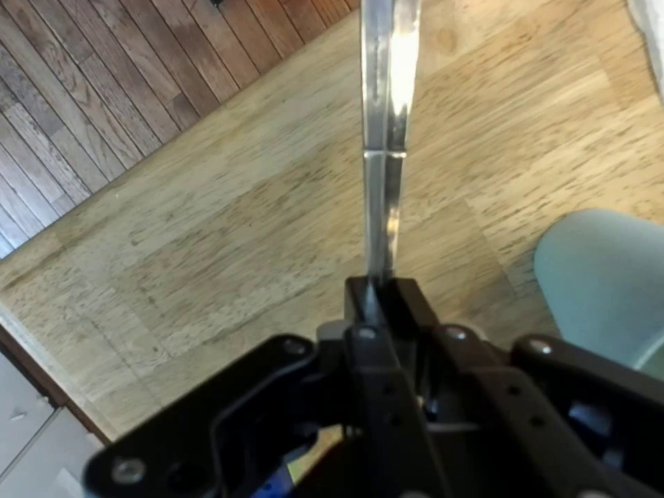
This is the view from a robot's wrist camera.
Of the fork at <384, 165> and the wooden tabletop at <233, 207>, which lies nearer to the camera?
The fork.

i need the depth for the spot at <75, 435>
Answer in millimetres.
1626mm.

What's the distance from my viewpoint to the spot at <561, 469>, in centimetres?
7.7cm.

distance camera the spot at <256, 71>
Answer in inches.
44.4in.

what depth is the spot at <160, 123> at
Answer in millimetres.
1177mm.

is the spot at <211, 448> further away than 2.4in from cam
Yes.

